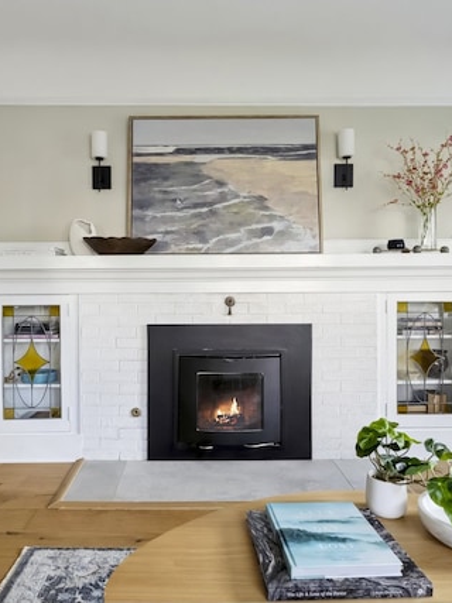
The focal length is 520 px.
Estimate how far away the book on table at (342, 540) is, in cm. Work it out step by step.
Endpoints: (265, 505), (401, 574)
Physical span: about 31.1 cm
Span in the image = sqrt((401 - 265)^2 + (574 - 505)^2) = 153 px
Distance = focal length * physical span / span in the image = 520 * 31.1 / 153 = 105.7 cm
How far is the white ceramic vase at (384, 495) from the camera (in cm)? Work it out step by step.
Endpoints: (367, 474), (402, 517)
Physical span: about 13.4 cm
Span in the image = sqrt((402 - 367)^2 + (517 - 474)^2) = 55 px
Distance = focal length * physical span / span in the image = 520 * 13.4 / 55 = 126.7 cm
